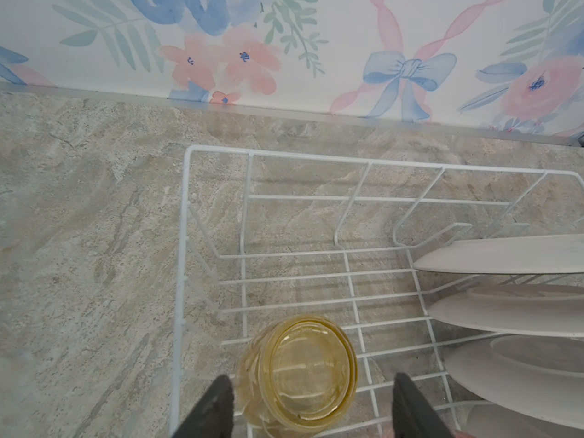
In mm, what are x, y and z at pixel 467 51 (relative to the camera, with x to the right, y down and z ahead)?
(257, -229, 430)

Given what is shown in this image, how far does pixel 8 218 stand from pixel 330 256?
316mm

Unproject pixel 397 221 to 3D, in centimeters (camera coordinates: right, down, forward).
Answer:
(14.2, 0.4, 40.4)

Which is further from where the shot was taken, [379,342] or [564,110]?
[564,110]

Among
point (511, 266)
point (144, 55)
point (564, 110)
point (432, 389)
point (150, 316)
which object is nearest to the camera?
point (511, 266)

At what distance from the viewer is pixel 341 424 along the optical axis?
28.5cm

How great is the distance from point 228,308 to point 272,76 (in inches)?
11.48

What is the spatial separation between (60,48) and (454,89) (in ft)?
1.78

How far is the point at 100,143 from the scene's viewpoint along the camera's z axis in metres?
0.36

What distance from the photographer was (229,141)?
40.3 cm

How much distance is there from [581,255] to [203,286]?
32.1 centimetres

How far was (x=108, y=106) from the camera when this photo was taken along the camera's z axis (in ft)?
1.27

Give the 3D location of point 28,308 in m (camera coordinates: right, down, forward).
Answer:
(-0.221, 0.070, 0.279)

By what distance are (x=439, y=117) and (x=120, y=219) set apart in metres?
0.51

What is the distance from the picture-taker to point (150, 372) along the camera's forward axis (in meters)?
0.28

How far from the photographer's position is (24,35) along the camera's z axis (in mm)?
350

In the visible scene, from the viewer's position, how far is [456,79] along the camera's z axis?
0.47 m

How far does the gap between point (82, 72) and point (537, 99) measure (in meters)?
0.71

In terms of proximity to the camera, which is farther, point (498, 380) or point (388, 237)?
point (388, 237)

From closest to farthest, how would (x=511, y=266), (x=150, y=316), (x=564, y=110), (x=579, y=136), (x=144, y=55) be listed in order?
(x=511, y=266), (x=150, y=316), (x=144, y=55), (x=564, y=110), (x=579, y=136)

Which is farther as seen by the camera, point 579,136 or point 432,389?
point 579,136

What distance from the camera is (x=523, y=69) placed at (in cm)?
47.0

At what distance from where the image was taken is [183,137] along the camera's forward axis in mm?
391
